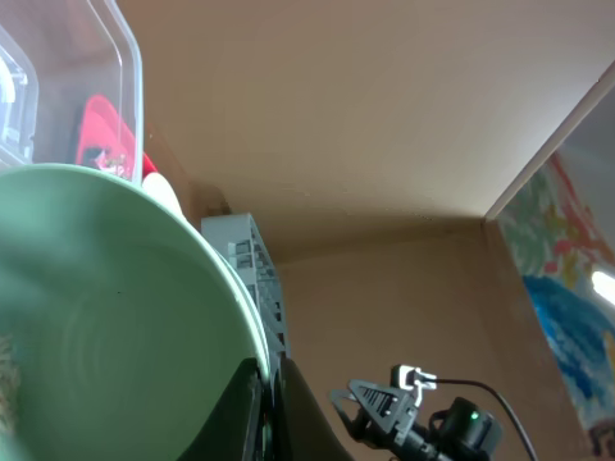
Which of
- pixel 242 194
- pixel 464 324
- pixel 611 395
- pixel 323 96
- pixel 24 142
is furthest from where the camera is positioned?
pixel 611 395

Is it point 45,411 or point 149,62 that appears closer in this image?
point 45,411

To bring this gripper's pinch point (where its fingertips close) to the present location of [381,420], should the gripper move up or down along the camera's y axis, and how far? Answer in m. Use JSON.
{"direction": "down", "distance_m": 0.221}

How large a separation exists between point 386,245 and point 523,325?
428 mm

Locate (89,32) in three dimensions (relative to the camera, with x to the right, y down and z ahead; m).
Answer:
(-0.168, -0.152, 0.304)

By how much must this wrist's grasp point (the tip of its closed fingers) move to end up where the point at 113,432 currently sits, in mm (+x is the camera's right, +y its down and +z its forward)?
(-59, 37, 45)

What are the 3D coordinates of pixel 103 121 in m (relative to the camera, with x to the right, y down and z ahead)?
(-0.156, -0.083, 0.303)

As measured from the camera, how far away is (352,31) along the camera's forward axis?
1.831ft

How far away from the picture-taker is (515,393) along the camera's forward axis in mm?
1118

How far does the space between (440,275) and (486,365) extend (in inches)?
10.56

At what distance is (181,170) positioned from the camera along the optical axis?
0.752 meters

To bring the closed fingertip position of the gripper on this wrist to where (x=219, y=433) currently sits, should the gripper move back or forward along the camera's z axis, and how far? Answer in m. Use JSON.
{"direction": "back", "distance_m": 0.034}

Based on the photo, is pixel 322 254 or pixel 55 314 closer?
pixel 55 314

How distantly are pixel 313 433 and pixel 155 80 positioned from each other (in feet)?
1.979

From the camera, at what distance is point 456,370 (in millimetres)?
1152

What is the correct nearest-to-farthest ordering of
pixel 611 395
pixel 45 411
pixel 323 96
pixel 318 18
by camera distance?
pixel 45 411 < pixel 318 18 < pixel 323 96 < pixel 611 395

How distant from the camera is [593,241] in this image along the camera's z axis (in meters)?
2.090

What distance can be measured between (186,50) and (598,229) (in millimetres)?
2158

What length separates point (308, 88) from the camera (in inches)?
25.18

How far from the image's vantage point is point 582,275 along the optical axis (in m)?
2.131

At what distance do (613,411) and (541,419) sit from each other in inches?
47.56

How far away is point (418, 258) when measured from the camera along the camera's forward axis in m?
1.289

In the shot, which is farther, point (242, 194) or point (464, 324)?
point (464, 324)

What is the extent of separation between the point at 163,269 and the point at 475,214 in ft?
3.868

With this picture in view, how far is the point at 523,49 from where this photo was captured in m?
0.644

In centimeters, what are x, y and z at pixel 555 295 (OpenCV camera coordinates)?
(122.3, 32.2, 216.2)

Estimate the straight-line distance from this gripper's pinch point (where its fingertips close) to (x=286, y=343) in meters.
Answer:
1.123
